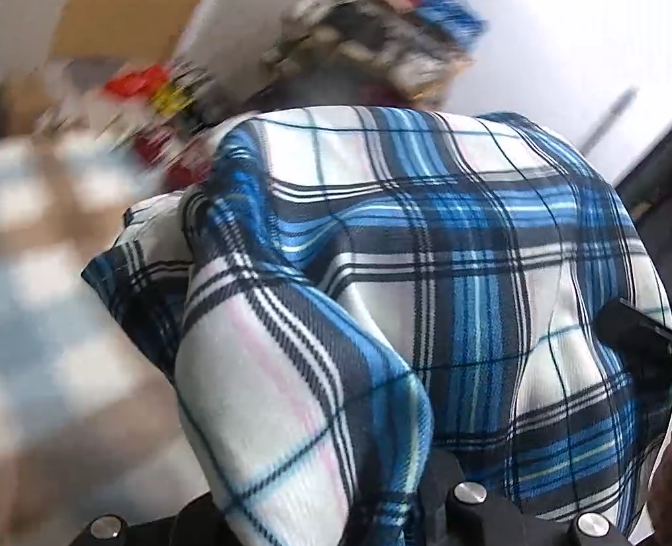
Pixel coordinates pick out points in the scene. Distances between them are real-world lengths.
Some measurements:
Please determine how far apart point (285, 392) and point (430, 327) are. Roughly 6 cm in a straight line.
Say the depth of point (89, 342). Around 32 cm.
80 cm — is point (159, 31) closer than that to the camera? Nope.
